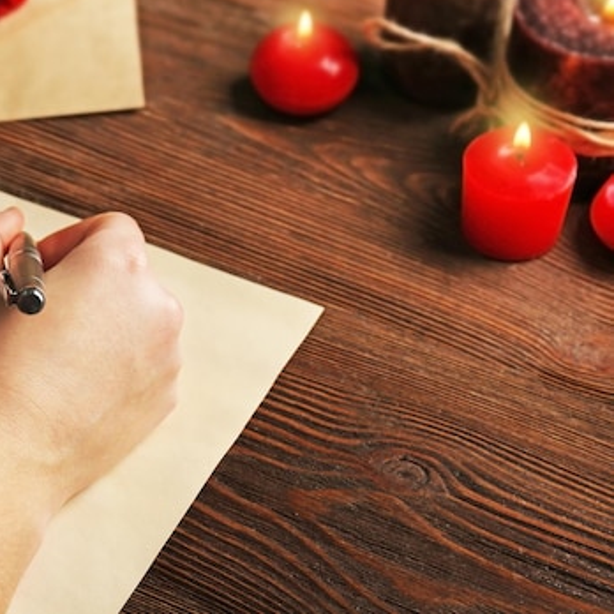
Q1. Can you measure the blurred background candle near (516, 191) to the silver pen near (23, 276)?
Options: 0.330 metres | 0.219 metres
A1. 0.219 metres

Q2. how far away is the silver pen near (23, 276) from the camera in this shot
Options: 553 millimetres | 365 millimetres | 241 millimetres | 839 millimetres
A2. 839 millimetres

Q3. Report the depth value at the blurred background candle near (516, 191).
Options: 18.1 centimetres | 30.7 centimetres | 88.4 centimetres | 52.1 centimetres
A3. 88.4 centimetres

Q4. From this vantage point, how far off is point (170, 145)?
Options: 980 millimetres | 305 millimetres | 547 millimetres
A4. 980 millimetres

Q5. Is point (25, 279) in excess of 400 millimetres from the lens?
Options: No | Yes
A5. Yes

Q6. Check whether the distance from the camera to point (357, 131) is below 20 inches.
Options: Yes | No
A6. No

